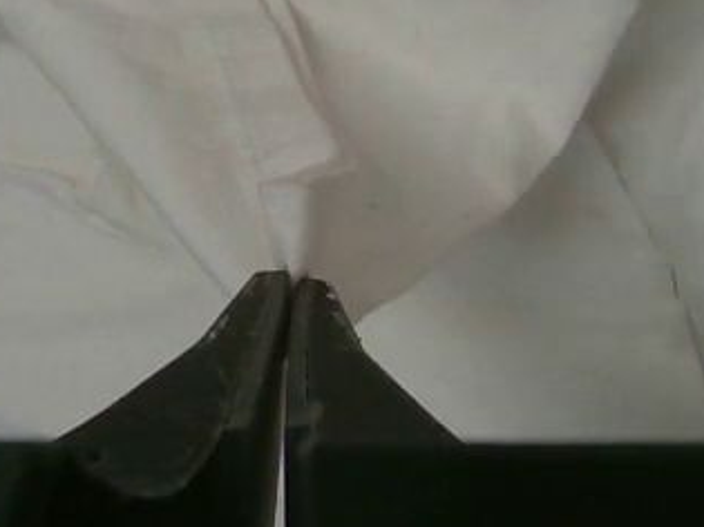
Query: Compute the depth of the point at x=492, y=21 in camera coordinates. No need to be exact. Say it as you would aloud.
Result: twenty-five centimetres
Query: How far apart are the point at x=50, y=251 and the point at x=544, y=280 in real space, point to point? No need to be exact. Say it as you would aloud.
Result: twenty-one centimetres
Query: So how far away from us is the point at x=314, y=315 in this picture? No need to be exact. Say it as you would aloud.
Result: twelve centimetres
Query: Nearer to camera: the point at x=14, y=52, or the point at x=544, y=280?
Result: the point at x=544, y=280
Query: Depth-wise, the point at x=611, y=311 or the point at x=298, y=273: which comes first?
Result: the point at x=298, y=273
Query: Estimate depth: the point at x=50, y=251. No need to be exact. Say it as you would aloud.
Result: thirty-seven centimetres
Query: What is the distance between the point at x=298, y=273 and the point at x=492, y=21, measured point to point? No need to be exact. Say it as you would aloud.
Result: fourteen centimetres
